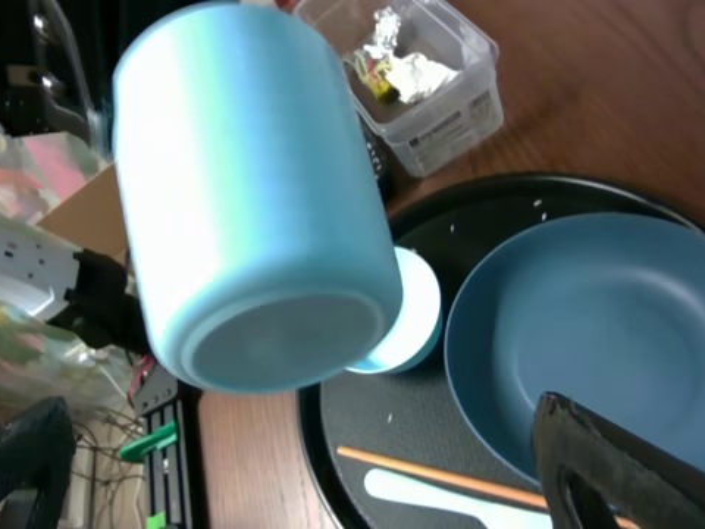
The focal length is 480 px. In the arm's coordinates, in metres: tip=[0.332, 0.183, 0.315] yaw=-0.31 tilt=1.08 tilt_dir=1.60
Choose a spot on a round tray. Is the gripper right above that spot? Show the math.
Round tray: pixel (384, 413)
Going straight down, the gripper lands at: (542, 522)
Offset right in the picture ≈ -0.112 m
Offset up in the picture ≈ 0.089 m
Picture right, in the arm's axes = (cos(yaw), sin(yaw)) = (cos(-0.31), sin(-0.31)) = (0.952, -0.305)
Picture up, in the arm's axes = (-sin(yaw), cos(yaw)) = (0.305, 0.952)
Move = offset right * picture right + offset up * picture up = -0.112 * (0.952, -0.305) + 0.089 * (0.305, 0.952) = (-0.079, 0.119) m
Target = tip + move = (0.332, 0.183) + (-0.079, 0.119) = (0.253, 0.302) m
Length of the move = sqrt((-0.079)^2 + 0.119^2) = 0.143 m
Lined up (within 0.02 m)? 0.143 >= 0.02, so no
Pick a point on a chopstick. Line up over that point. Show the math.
Chopstick: pixel (458, 479)
Going straight down, the gripper lands at: (542, 522)
Offset right in the picture ≈ -0.052 m
Offset up in the picture ≈ 0.031 m
Picture right, in the arm's axes = (cos(yaw), sin(yaw)) = (cos(-0.31), sin(-0.31)) = (0.952, -0.305)
Picture up, in the arm's axes = (-sin(yaw), cos(yaw)) = (0.305, 0.952)
Move = offset right * picture right + offset up * picture up = -0.052 * (0.952, -0.305) + 0.031 * (0.305, 0.952) = (-0.040, 0.045) m
Target = tip + move = (0.332, 0.183) + (-0.040, 0.045) = (0.292, 0.228) m
Length of the move = sqrt((-0.040)^2 + 0.045^2) = 0.060 m
Lined up before the move (within 0.02 m)? 0.060 >= 0.02, so no
